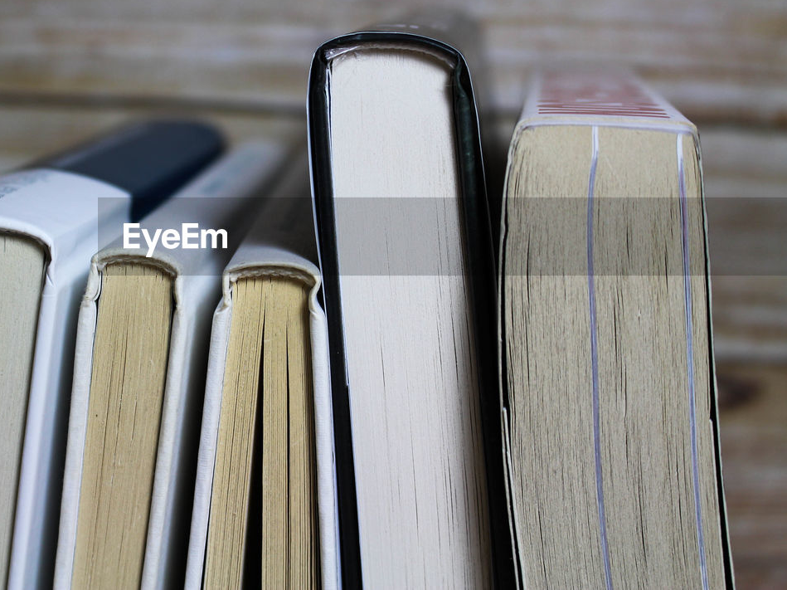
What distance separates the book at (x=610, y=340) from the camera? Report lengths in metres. 0.228 m
